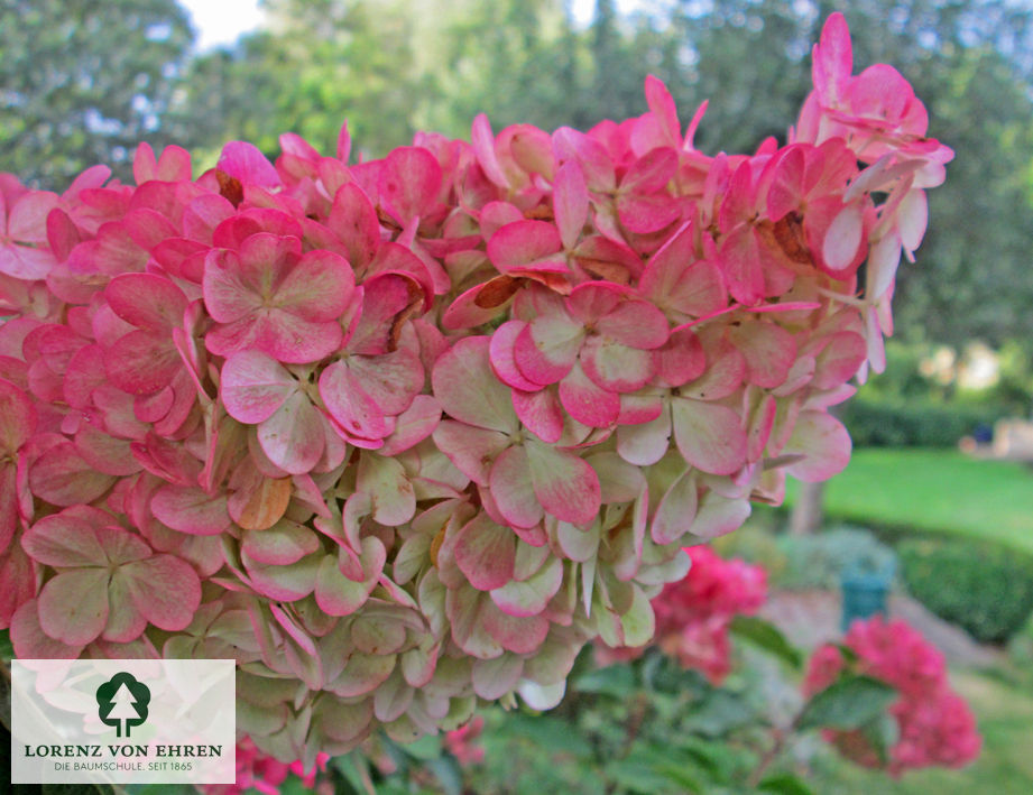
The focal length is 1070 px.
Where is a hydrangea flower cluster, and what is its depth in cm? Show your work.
Pixel: (914, 708)
Endpoints: (847, 634), (961, 764)
Span in pixels = √((961 - 847)² + (764 - 634)²) = 173 px
Actual span ≈ 18.4 cm
Distance = focal length × actual span / span in pixels = 1070 × 18.4 / 173 = 113.8 cm
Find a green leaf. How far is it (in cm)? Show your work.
Pixel: (847, 703)
Endpoints: (796, 720), (895, 690)
Span in pixels = √((895 - 796)² + (720 - 690)²) = 103 px
Actual span ≈ 7.8 cm
Distance = focal length × actual span / span in pixels = 1070 × 7.8 / 103 = 81.0 cm
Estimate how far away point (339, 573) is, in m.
0.467
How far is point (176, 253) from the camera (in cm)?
45.7
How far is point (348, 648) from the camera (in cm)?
48.3
